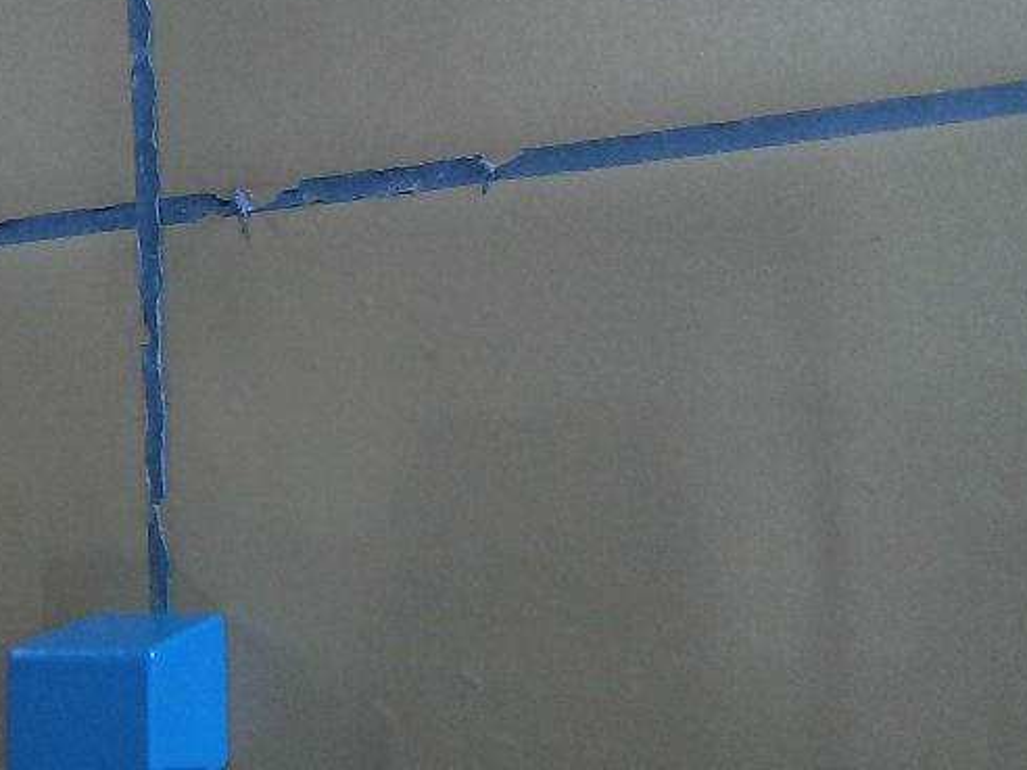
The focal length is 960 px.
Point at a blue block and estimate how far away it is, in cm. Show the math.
Pixel: (120, 691)
Edges: (9, 692), (224, 692)
Size in the image = 224 - 9 = 215 px
Actual size ≈ 6.7 cm
Depth = focal length × actual size / size in the image = 960 × 6.7 / 215 = 29.9 cm
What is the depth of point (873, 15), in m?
0.306
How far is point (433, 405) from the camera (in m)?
0.323
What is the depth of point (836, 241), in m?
0.301
